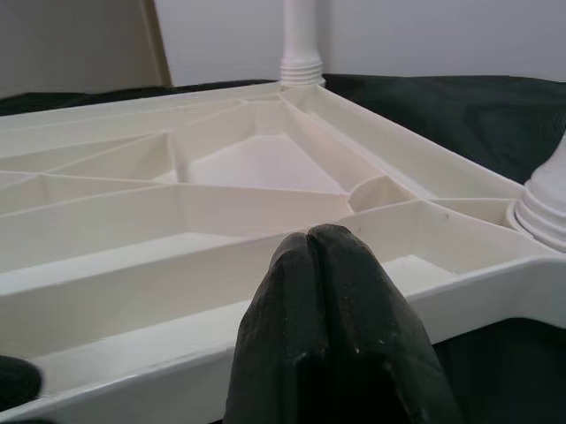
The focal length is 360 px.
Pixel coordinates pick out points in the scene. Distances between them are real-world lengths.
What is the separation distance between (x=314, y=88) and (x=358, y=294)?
38.6 centimetres

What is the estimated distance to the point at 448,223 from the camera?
0.552ft

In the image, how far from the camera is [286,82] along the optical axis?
41.9 centimetres

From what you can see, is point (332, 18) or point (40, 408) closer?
point (40, 408)

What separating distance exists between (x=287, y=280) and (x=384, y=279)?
0.76 inches

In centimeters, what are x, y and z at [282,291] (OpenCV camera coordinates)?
(0.0, 1.5, 6.5)

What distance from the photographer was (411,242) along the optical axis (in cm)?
18.4

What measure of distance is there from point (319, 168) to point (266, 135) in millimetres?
96

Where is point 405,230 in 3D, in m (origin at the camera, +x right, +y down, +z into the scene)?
(0.061, 0.011, 0.178)

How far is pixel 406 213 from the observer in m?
0.174

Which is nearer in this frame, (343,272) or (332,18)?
(343,272)

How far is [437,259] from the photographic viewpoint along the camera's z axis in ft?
0.587

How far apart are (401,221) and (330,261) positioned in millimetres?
113

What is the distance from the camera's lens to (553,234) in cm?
13.7

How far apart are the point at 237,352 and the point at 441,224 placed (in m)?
0.137

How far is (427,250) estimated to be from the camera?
0.182 metres

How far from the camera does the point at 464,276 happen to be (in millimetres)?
131

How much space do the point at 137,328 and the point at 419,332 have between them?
139 mm

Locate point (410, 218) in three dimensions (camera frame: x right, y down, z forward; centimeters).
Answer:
(6.3, 0.5, 17.6)

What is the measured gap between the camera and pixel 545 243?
0.137 m
